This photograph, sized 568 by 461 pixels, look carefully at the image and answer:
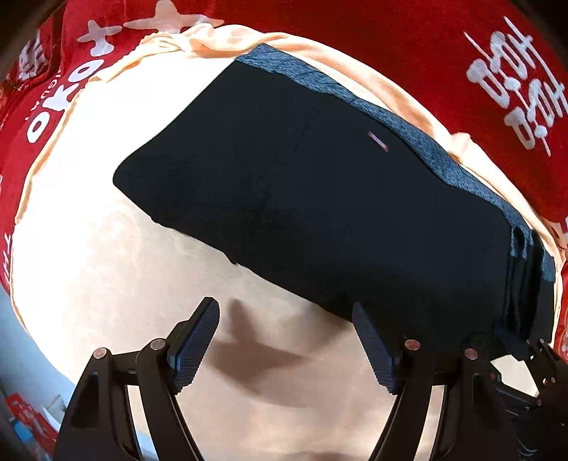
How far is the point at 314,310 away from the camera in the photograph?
140 millimetres

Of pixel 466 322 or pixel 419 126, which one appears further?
pixel 419 126

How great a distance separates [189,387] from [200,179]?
147 mm

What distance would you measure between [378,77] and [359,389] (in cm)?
29.1

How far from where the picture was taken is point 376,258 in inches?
5.36

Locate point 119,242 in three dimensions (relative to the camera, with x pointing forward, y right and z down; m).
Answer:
(0.127, -0.122, 0.002)

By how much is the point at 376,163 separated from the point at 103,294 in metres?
0.23

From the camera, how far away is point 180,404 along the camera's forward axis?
0.12 meters

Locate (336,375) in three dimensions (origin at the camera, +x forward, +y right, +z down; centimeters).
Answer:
(13.8, 3.7, 10.2)

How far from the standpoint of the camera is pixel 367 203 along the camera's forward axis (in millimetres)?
141

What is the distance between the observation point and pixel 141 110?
141 mm

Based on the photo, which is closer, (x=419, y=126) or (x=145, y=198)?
(x=145, y=198)

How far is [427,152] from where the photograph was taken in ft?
0.50

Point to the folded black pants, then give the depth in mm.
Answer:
(319,198), 137 mm

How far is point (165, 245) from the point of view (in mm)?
132

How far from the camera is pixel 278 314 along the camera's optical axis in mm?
137

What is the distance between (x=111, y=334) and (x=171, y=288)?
0.236 ft

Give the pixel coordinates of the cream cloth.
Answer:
(88,220)

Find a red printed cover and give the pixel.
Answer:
[426,53]

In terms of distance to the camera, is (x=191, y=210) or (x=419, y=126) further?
(x=419, y=126)
